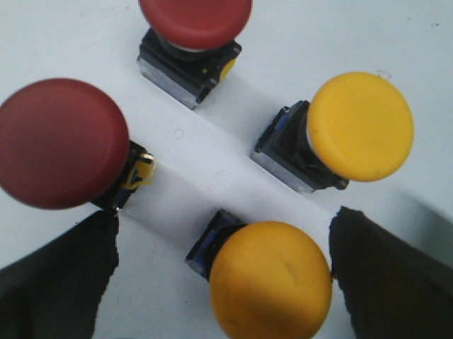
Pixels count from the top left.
Report fingertip-to-yellow button at x=361, y=123 range. Use centimeters. Use a full sentence.
Answer: Distance from the claw tips to the yellow button at x=361, y=123 is estimated at 6.3 cm.
Report fingertip-to-red button at x=65, y=135 range. Use centimeters. Use a full sentence.
Answer: Distance from the claw tips to the red button at x=65, y=135 is estimated at 6.2 cm.
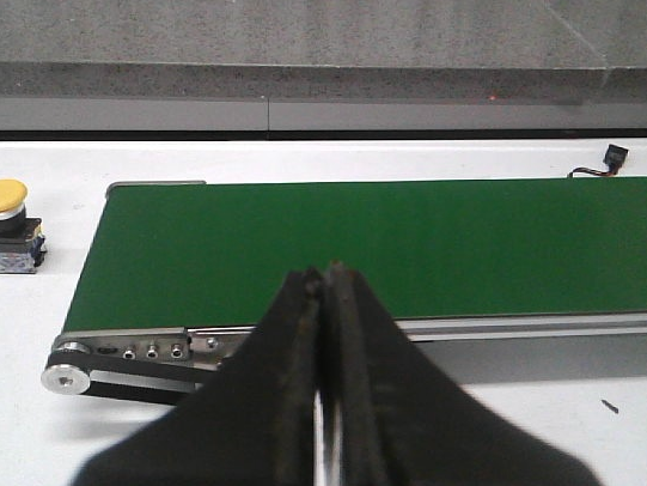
Report fingertip-to-yellow button range. Use centimeters. Use a full sentence.
Answer: Distance from the claw tips to the yellow button is estimated at 42.5 cm.
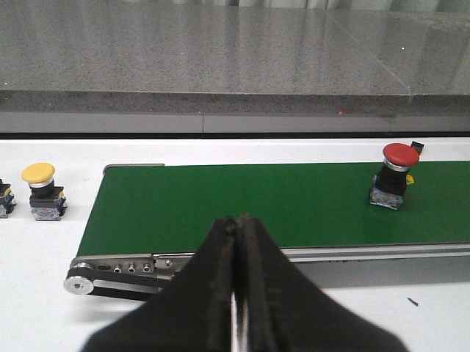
Report fingertip-to-yellow button at x=38, y=172 range. Use centimeters. Use a full sentence.
Answer: Distance from the claw tips to the yellow button at x=38, y=172 is estimated at 42.4 cm.
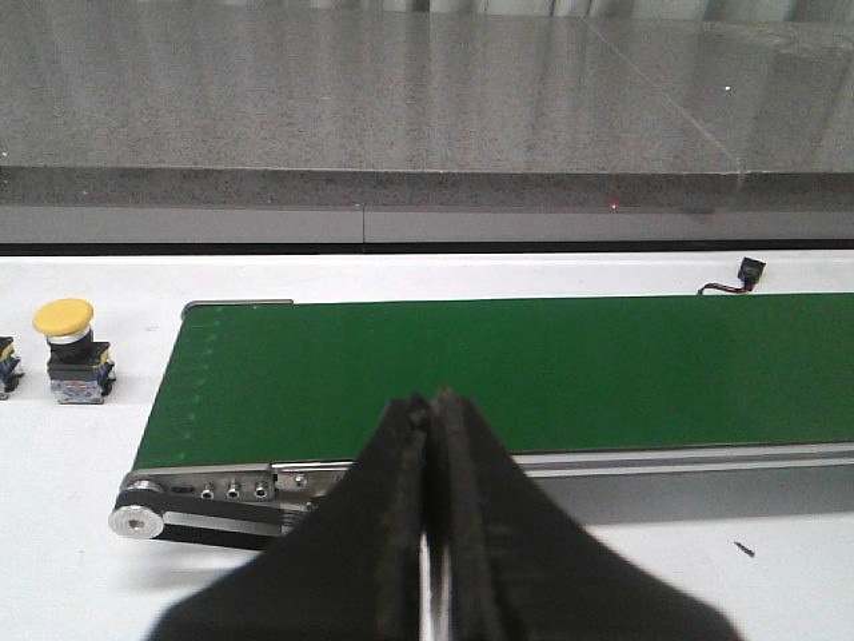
Report fingertip-to-yellow button at x=63, y=317 range. Use centimeters. Use a full sentence.
Answer: Distance from the claw tips to the yellow button at x=63, y=317 is estimated at 42.6 cm.
